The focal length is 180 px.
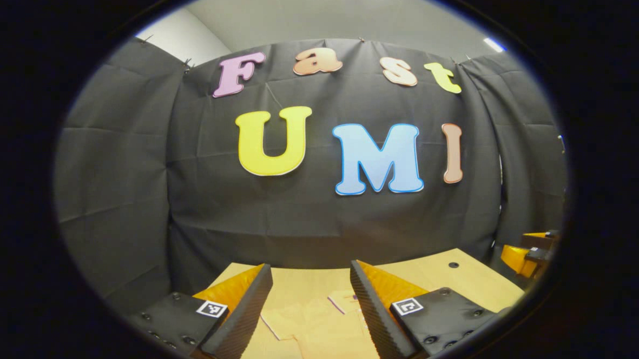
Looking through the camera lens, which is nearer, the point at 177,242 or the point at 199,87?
the point at 177,242

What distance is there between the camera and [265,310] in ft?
1.296

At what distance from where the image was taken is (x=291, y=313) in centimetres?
38.8

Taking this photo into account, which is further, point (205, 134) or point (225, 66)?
point (225, 66)

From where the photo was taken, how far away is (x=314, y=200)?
0.740 meters

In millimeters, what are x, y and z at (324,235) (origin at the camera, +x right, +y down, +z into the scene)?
(25, 277, 712)

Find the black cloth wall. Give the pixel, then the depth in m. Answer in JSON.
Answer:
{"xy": [310, 220], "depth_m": 0.727}

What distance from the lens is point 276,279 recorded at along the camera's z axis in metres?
0.595

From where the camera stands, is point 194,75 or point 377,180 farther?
point 194,75

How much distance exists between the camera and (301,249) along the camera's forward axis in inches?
27.82

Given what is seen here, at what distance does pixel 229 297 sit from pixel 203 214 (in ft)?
2.877

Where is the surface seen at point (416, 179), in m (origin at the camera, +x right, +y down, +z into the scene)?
(0.449, -0.005, 0.708)

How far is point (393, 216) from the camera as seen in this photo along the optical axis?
0.686 meters

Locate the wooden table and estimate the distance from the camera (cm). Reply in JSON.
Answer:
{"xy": [440, 274], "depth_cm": 49.8}

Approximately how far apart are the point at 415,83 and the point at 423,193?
0.743 m

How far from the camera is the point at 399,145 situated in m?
0.736

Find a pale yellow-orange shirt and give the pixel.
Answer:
[316, 328]

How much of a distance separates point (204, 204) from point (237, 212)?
0.690ft

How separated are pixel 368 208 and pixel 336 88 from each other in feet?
2.366

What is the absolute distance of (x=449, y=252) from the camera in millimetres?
646
